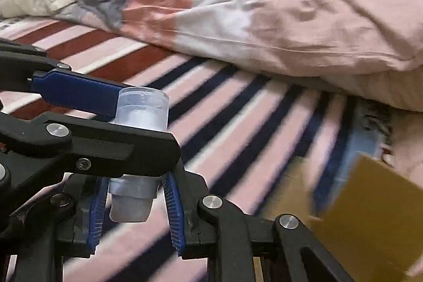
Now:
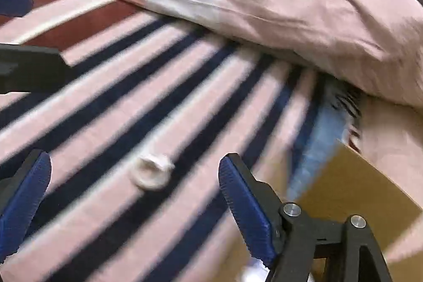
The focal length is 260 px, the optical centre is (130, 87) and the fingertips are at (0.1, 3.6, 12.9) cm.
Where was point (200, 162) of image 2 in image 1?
[230, 193]
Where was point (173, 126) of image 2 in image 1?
[206, 160]
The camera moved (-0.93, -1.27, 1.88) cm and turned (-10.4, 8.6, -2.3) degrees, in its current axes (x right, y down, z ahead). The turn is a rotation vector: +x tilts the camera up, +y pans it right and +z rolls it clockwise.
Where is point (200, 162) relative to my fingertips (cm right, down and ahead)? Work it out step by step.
Match in image 1: (230, 193)
Lens distortion: too large to triangulate
Depth: about 31.0 cm
Right of the camera: about 8.8 cm
Down from the camera: about 9.5 cm
From the fingertips = (right, down, depth) - fingertips = (8.8, 9.5, 31.0) - (0.1, 3.6, 12.9) = (8.7, 5.9, 18.1) cm
Between the fingers? no
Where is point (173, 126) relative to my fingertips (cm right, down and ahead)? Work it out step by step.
Match in image 1: (206, 160)
Lens distortion: too large to triangulate
Depth: about 34.5 cm
Right of the camera: about 5.8 cm
Down from the camera: about 5.3 cm
From the fingertips = (right, down, depth) - fingertips = (5.8, 5.3, 34.5) - (0.1, 3.6, 12.9) = (5.7, 1.7, 21.6) cm
Between the fingers? no
